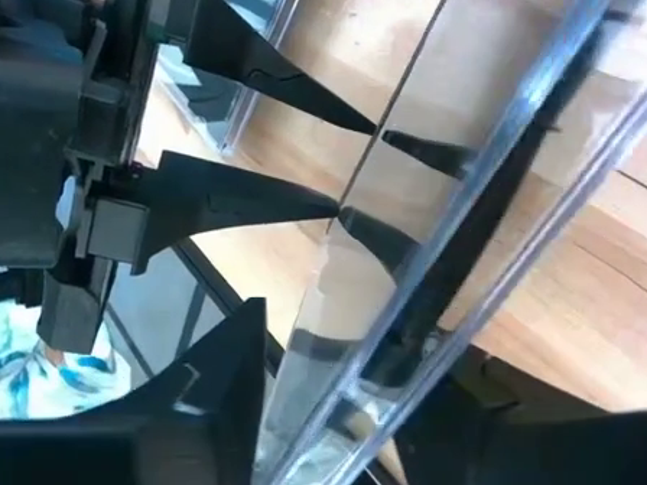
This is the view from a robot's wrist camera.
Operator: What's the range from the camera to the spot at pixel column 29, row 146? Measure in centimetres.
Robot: Approximately 8.3 cm.
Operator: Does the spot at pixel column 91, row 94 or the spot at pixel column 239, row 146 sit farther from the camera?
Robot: The more distant is the spot at pixel column 239, row 146.
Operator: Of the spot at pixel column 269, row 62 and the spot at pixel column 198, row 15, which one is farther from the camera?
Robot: The spot at pixel column 269, row 62 is the more distant one.
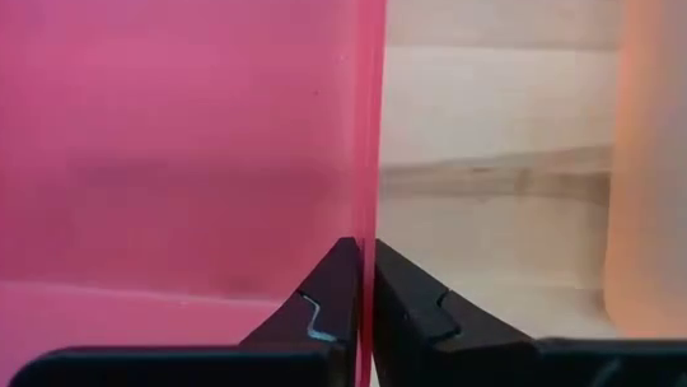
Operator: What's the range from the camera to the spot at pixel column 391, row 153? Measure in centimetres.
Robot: Approximately 15.3 cm.
